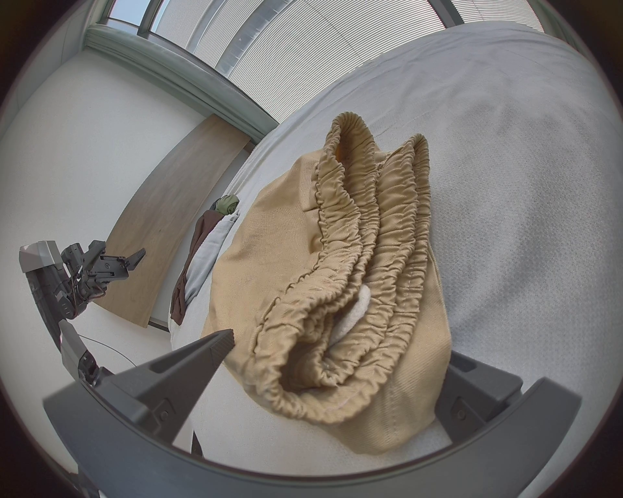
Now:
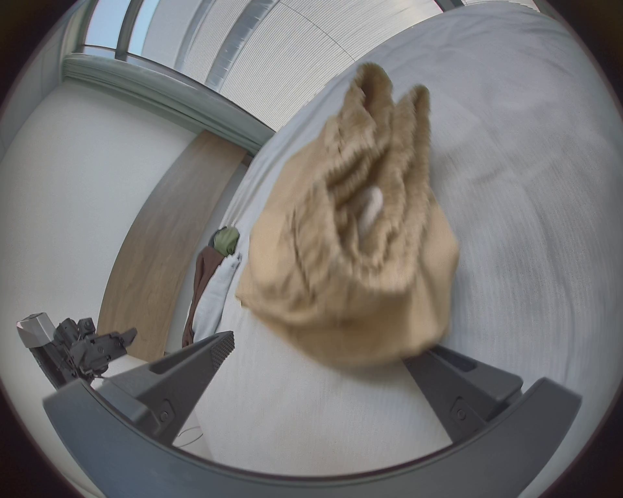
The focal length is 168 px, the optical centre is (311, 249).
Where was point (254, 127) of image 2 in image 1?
[260, 117]
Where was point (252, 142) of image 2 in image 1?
[257, 131]
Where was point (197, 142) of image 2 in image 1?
[205, 124]
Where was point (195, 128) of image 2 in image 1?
[205, 111]
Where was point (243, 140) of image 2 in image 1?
[249, 128]
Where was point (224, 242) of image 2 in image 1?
[225, 204]
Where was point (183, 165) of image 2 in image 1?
[190, 144]
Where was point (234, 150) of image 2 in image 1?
[239, 136]
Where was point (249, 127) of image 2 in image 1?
[255, 116]
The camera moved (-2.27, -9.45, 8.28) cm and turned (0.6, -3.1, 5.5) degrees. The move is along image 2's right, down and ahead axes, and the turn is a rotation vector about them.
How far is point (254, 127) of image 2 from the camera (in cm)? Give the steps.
Match in image 1: (260, 117)
Lens distortion: too large to triangulate
Estimated depth ≈ 97.6 cm
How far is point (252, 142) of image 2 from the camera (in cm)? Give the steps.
Match in image 1: (257, 131)
Lens distortion: too large to triangulate
Estimated depth ≈ 107.2 cm
